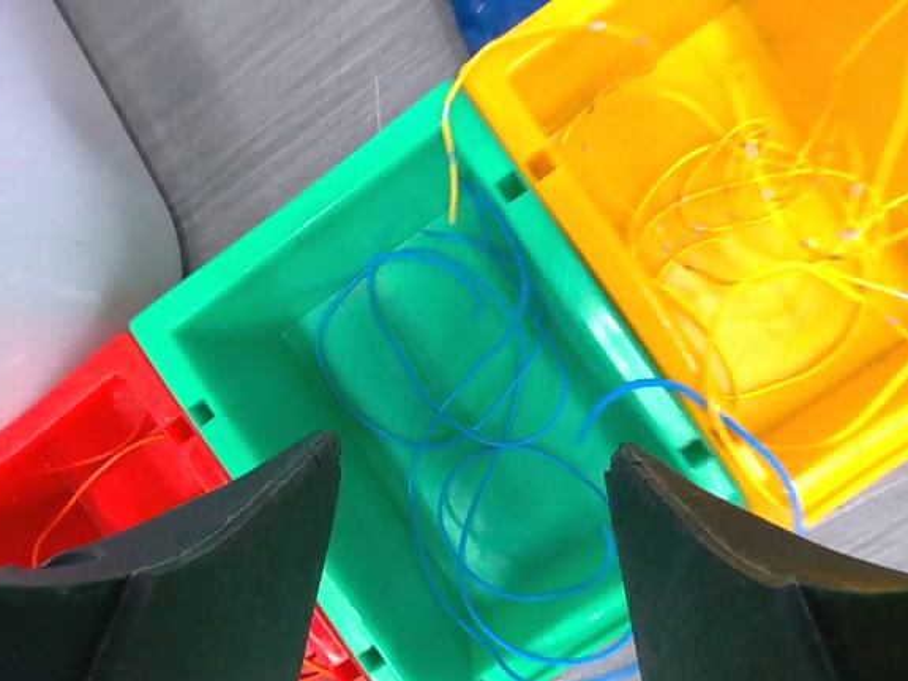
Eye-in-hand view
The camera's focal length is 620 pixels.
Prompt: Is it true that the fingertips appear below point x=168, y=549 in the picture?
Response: No.

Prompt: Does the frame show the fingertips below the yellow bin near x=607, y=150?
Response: Yes.

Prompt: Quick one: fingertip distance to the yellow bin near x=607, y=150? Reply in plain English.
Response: Around 14.4 centimeters, I'd say.

